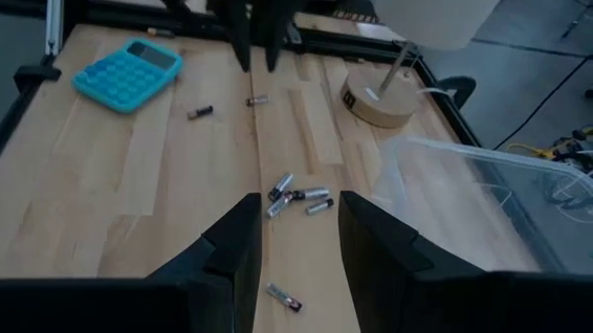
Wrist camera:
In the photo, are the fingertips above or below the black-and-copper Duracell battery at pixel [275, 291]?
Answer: Above.
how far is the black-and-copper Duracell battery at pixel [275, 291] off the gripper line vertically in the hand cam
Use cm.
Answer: Down by 22.5 centimeters.
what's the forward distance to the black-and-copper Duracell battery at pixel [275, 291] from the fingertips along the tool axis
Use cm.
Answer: 19.8 centimeters.
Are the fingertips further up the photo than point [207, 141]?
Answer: No.
